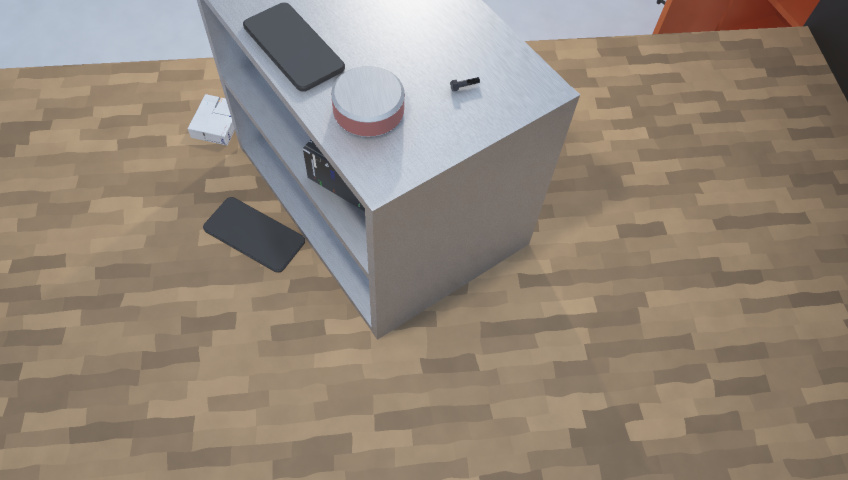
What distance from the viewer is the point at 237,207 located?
1.208 meters

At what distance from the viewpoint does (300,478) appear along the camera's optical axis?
1.001 metres

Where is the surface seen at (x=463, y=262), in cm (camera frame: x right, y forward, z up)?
(6.0, 108.0, -3.4)

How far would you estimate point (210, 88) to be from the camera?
52.98 inches

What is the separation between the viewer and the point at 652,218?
48.88 inches

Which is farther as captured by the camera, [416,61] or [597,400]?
[597,400]

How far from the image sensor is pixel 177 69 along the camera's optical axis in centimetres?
136.6

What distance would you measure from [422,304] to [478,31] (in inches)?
16.50

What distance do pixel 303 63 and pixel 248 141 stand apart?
0.414 metres

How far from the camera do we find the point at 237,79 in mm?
1106

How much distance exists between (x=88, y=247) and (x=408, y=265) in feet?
1.855

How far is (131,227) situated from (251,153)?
0.235 m

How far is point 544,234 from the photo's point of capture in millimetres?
1216

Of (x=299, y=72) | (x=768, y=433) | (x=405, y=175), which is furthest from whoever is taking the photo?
(x=768, y=433)

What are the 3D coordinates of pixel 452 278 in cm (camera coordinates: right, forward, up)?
(4.4, 110.4, -5.9)

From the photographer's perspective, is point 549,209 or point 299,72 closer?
point 299,72

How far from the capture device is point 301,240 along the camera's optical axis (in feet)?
3.875
